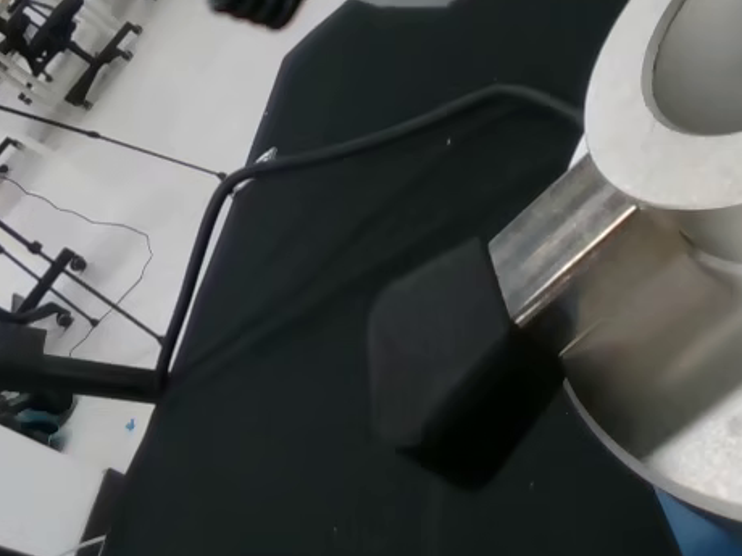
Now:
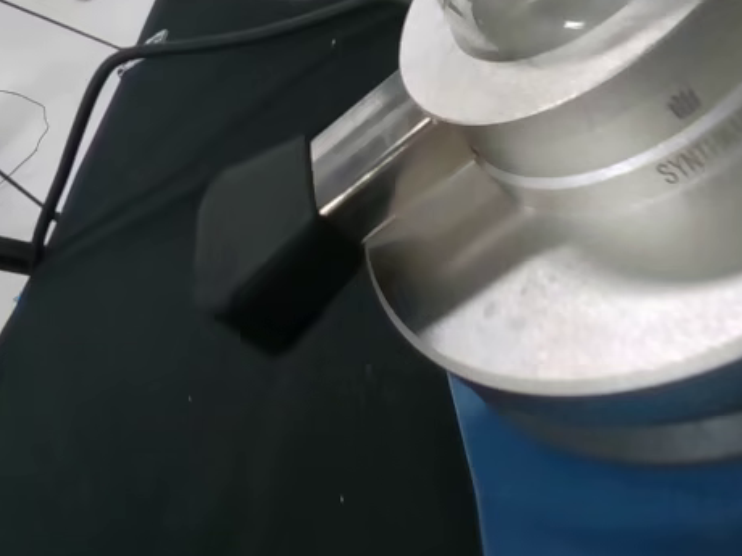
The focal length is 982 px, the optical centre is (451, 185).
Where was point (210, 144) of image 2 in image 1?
[330, 257]
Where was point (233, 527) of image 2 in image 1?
out of view
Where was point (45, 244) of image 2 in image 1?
[170, 369]
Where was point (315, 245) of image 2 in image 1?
[512, 360]
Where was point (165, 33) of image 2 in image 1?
[273, 150]
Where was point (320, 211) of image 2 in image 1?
[515, 321]
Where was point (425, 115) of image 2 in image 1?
[630, 203]
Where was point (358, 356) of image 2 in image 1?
[518, 477]
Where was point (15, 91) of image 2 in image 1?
[119, 222]
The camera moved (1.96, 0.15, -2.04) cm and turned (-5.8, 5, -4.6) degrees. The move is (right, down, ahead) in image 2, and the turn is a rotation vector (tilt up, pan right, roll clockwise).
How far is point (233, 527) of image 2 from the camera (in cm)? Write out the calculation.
Same point in image 1: out of view, so can't triangulate
Estimated depth ≈ 33.8 cm
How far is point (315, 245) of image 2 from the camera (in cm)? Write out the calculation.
Same point in image 1: (512, 360)
Lens distortion: small
Without the rotation = (512, 360) rotated by (5.8, -5, 4.6) degrees = (416, 260)
Shift in x = 416 - 315 = 101 px
Pixels from centre = 416 - 451 = -35 px
Depth = (focal length * move right - pixels from centre * move ahead) / shift = (982 * 1.96 - (-35) * (-2.04)) / 101 = (1924.72 - 71.4) / 101 = 1853.32 / 101 = 18.3 cm
